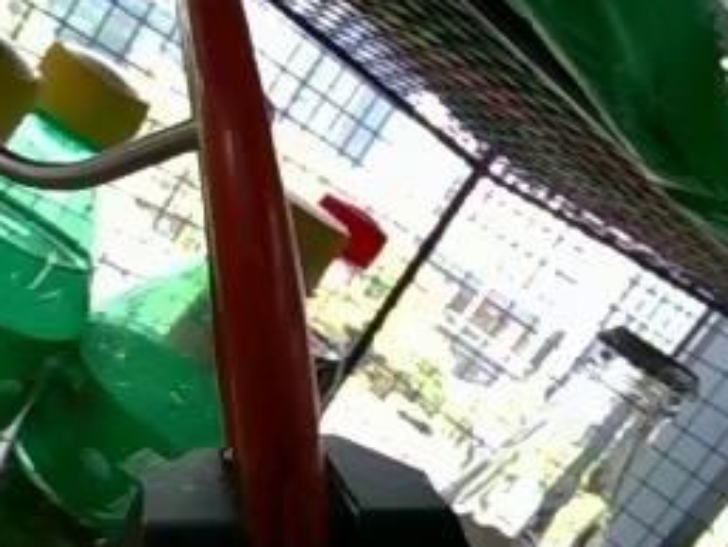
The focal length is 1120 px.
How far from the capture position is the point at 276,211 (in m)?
0.077

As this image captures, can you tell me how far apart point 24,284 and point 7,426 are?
0.042 meters

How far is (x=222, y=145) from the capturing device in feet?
0.262

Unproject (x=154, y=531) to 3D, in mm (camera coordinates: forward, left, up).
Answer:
(72, 14, -17)

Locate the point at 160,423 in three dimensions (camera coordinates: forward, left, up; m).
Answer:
(0.275, 0.050, -0.037)

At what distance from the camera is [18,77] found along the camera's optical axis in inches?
8.64

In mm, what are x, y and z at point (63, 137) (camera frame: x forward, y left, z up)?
(265, 71, 33)

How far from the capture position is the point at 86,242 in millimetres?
282

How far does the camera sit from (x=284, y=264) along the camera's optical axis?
0.080 metres

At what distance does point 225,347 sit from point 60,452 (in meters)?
0.211

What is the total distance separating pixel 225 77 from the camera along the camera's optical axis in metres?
0.082

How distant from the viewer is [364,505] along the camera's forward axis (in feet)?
0.253

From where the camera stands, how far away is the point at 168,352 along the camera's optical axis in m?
0.285

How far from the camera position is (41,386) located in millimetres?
278
